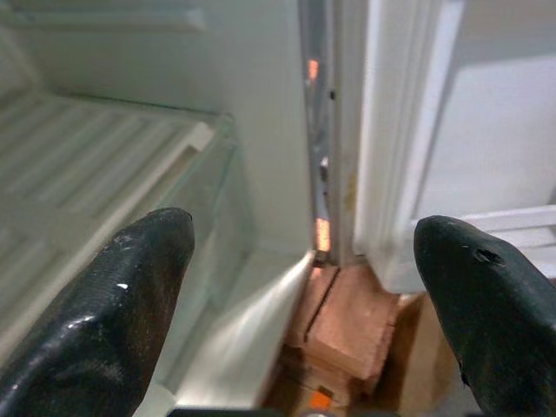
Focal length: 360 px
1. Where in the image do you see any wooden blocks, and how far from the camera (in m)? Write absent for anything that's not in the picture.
(343, 326), 0.50 meters
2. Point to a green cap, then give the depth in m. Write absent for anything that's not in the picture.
absent
